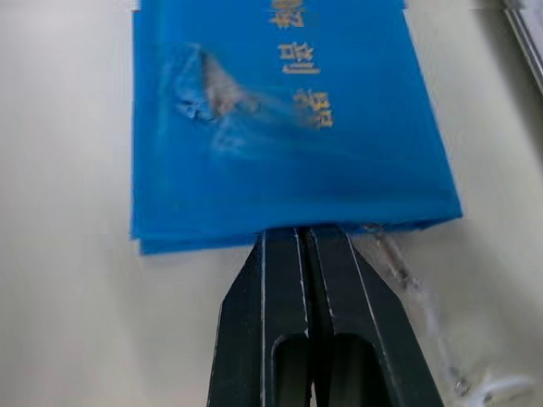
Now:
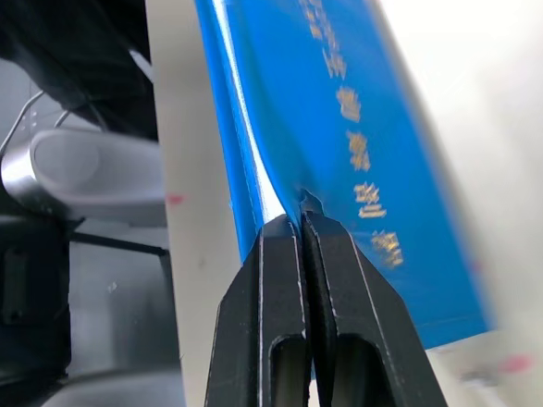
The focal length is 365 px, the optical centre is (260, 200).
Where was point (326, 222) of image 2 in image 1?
on the gripper
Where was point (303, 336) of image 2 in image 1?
on the gripper
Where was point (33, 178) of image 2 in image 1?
out of view
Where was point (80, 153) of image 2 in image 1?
out of view
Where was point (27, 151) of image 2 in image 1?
out of view
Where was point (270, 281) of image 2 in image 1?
on the gripper
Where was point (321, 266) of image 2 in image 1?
on the gripper
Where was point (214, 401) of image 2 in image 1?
on the gripper
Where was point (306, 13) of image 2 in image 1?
out of view
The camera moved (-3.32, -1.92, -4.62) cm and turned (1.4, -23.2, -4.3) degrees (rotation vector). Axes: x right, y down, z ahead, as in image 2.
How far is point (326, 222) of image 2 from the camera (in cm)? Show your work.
In image 1: it moves with the camera, so can't triangulate
Estimated depth ≈ 8.0 cm
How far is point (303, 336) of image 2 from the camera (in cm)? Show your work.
In image 1: it moves with the camera, so can't triangulate
Estimated depth ≈ 5.7 cm
